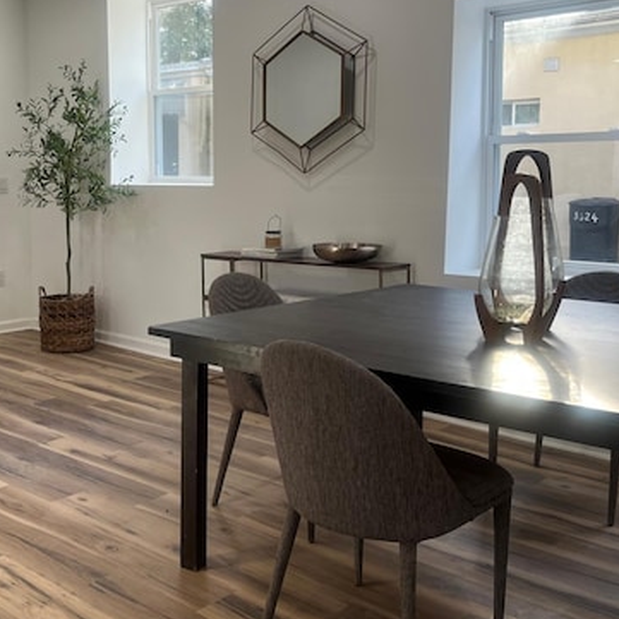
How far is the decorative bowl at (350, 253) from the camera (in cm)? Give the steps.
Edge pixels: (312, 251), (380, 251)
Physical size: about 33.3 cm
Size in pixels = 380 - 312 = 68 px
Focal length: about 820 px
Depth = focal length * physical size / size in pixels = 820 * 33.3 / 68 = 401.6 cm
